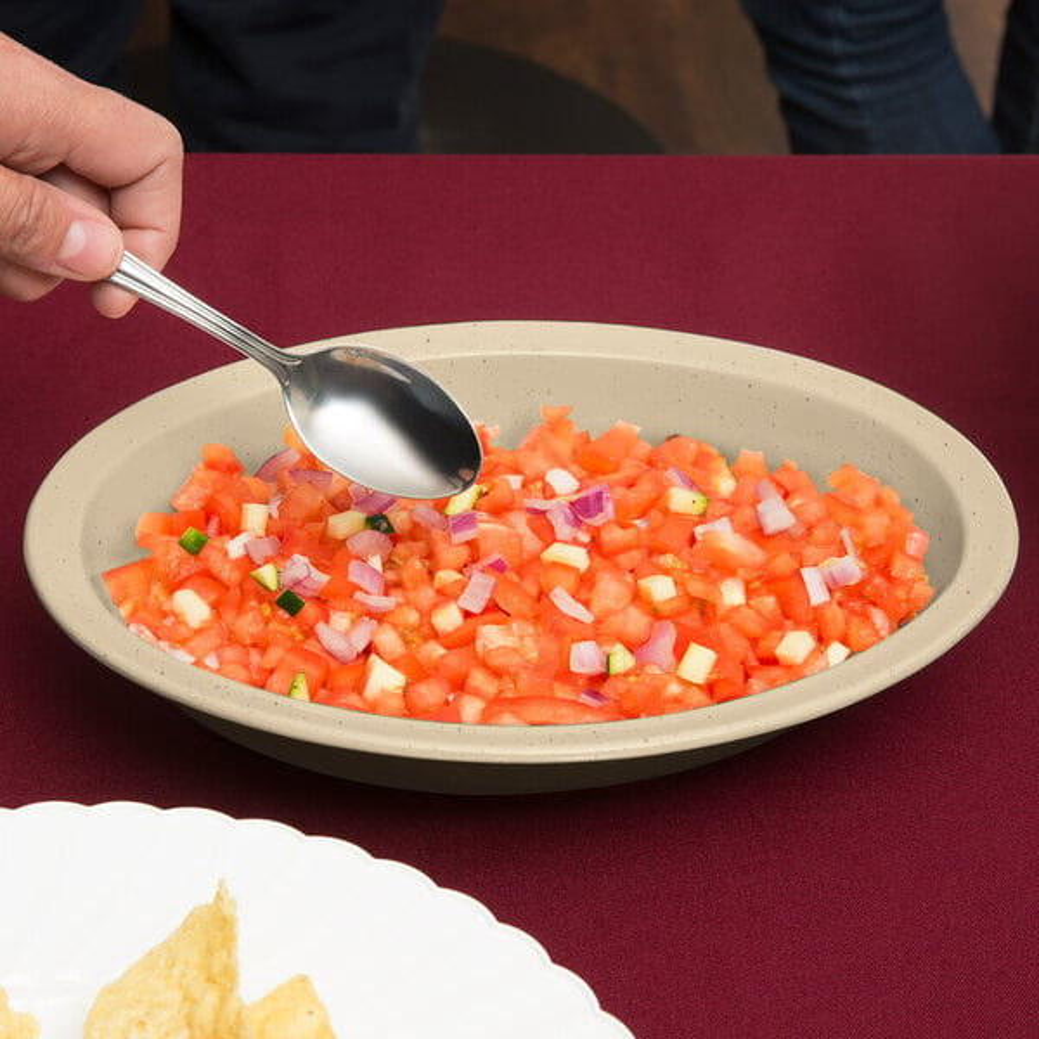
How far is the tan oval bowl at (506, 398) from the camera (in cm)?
78.7
